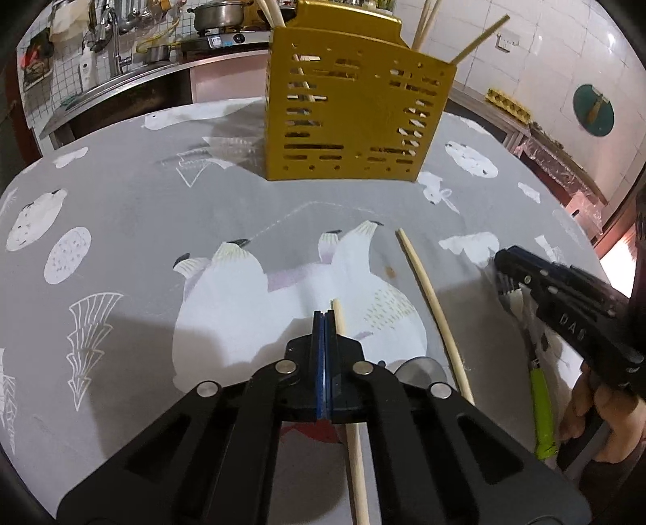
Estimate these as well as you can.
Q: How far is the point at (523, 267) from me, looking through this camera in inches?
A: 5.5 inches
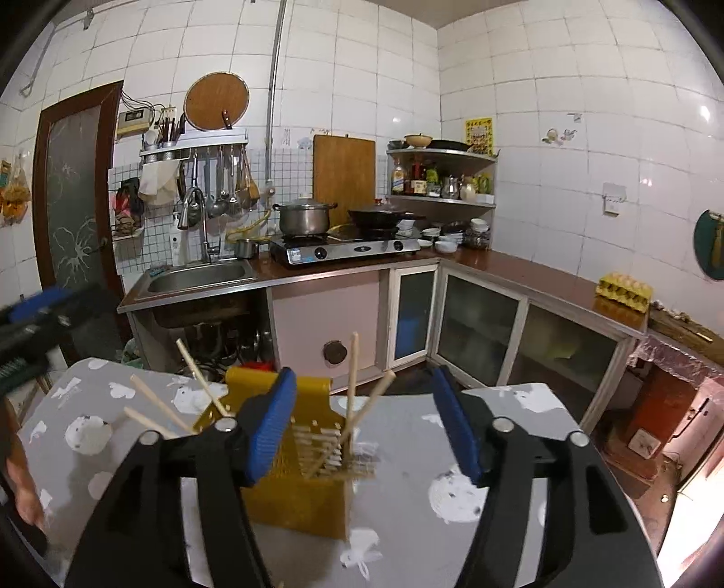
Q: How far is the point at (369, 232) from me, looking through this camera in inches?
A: 56.5 inches
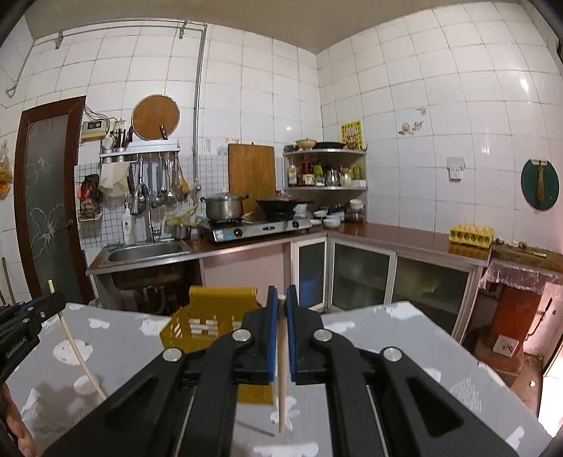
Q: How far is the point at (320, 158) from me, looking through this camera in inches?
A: 78.4 inches
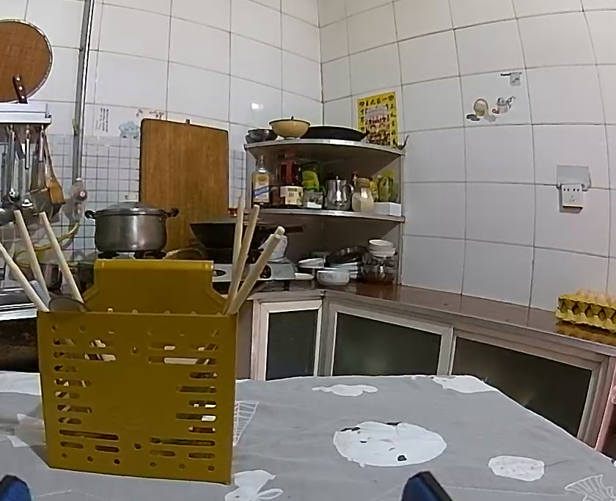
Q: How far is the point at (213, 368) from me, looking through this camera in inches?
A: 12.1 inches
